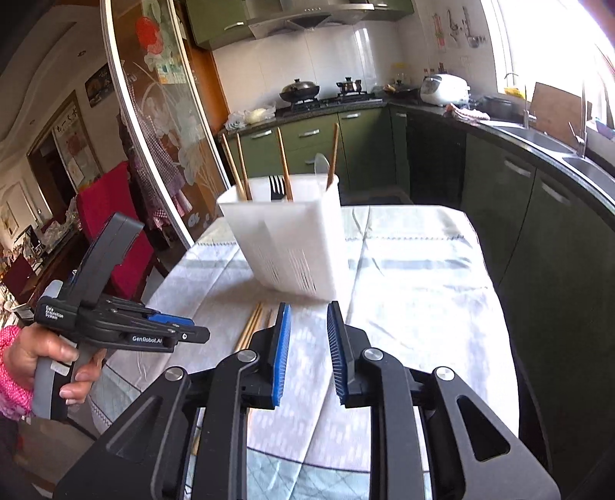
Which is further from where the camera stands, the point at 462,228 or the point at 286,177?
the point at 462,228

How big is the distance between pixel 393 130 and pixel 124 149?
1.763 m

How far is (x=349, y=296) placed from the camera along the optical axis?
32.1 cm

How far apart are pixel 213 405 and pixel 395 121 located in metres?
1.799

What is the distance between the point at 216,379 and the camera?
0.065 meters

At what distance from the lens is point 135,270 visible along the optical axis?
3.297 ft

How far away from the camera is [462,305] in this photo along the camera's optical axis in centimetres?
25.8

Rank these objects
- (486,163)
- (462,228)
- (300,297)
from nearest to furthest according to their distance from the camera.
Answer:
(300,297) → (462,228) → (486,163)

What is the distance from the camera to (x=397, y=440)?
1.67 inches

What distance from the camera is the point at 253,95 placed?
69.38 inches

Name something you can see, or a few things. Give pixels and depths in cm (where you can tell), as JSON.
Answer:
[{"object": "red chair", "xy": [102, 200]}, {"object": "black fork", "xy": [276, 187], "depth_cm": 29.7}, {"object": "holder", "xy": [288, 238], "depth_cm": 26.2}]

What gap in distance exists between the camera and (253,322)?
322 millimetres

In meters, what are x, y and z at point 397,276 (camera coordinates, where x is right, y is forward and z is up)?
(0.134, 0.326, -0.033)

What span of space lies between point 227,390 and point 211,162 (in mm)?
1645

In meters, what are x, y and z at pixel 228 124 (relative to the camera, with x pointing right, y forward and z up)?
(-0.621, 1.641, 1.043)

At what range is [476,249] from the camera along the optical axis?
32.2 centimetres

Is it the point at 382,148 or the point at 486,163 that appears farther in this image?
the point at 382,148

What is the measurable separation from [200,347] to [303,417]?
0.183 m
